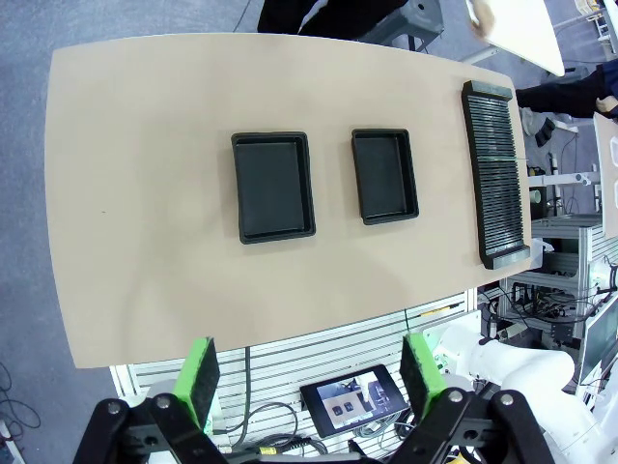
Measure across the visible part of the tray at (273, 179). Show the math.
True span: about 13.1 cm
Opposite edges: (237, 189), (310, 183)
Span in pixels = sqrt((310 - 237)^2 + (189 - 183)^2) = 73 px
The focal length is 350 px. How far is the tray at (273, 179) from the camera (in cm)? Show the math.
Distance from the camera = focal length * true span / span in pixels = 350 * 13.1 / 73 = 62.8 cm
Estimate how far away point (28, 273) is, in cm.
113.9
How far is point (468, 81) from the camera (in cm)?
75.0
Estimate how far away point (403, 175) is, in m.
0.72
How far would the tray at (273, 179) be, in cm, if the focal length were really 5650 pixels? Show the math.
Distance from the camera = focal length * true span / span in pixels = 5650 * 13.1 / 73 = 1013.9 cm
